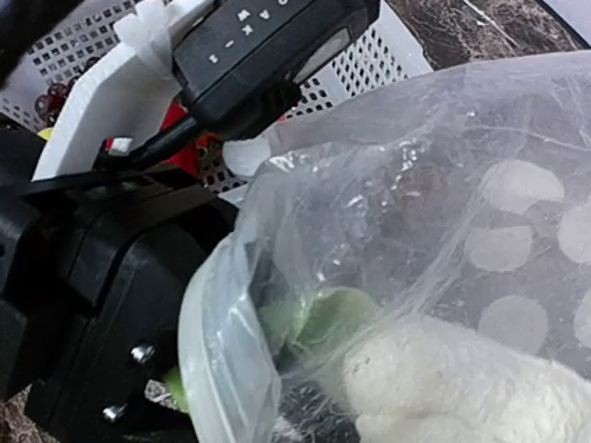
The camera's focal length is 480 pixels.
- The surface at 100,71: less than 22 cm from camera?
A) No
B) Yes
- B
- Which is at a greater distance from the camera, the surface at 167,324 or the surface at 319,90?
A) the surface at 167,324
B) the surface at 319,90
- B
- Now determine: the surface at 146,368 or the surface at 373,82, which is farther from the camera?
A) the surface at 373,82
B) the surface at 146,368
- A
- Depth estimate for the surface at 484,0, please.
A) 10.5 cm
B) 48.1 cm
C) 22.5 cm
D) 102.8 cm
- B
- Next, the distance between the surface at 484,0 and the surface at 100,71.
A) 108.1 cm
B) 51.2 cm
- B
- Roughly how far is the surface at 167,324 from the surface at 373,82 in the actual scene?
A) 31.5 cm
B) 60.9 cm
C) 117.7 cm
- A
